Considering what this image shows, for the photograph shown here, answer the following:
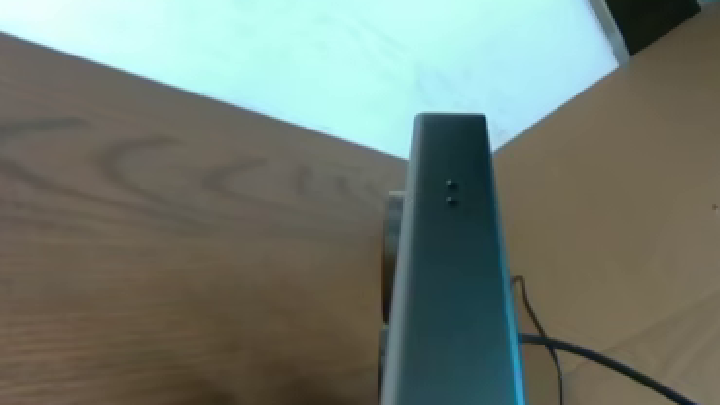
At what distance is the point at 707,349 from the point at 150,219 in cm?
85.1

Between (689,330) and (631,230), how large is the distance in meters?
0.19

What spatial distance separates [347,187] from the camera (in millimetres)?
825

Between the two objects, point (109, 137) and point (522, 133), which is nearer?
point (109, 137)

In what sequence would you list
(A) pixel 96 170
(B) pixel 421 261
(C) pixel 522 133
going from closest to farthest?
1. (B) pixel 421 261
2. (A) pixel 96 170
3. (C) pixel 522 133

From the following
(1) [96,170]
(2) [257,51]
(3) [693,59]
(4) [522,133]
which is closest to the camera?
(1) [96,170]

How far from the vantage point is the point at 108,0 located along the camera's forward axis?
20.48 inches

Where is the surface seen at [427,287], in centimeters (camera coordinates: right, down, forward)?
(1.0, 1.2, 8.8)

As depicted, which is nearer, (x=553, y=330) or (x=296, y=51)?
(x=296, y=51)

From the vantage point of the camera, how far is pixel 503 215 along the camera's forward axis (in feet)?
3.73

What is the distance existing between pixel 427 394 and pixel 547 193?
107.8 centimetres

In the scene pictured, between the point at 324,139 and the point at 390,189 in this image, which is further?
the point at 390,189

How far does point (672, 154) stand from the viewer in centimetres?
98.9

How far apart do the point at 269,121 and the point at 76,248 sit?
34.8 centimetres

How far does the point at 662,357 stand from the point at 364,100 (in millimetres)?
631

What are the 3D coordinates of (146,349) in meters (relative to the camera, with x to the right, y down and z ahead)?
(-0.137, 0.096, 0.434)

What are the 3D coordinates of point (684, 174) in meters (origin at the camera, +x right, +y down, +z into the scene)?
(0.532, -0.048, 0.976)

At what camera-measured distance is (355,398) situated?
1.901 feet

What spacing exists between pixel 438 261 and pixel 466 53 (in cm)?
78.0

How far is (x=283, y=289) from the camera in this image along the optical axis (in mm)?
592

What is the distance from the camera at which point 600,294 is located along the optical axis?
102.6 cm

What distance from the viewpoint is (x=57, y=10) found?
0.51 meters

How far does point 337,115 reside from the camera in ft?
2.73
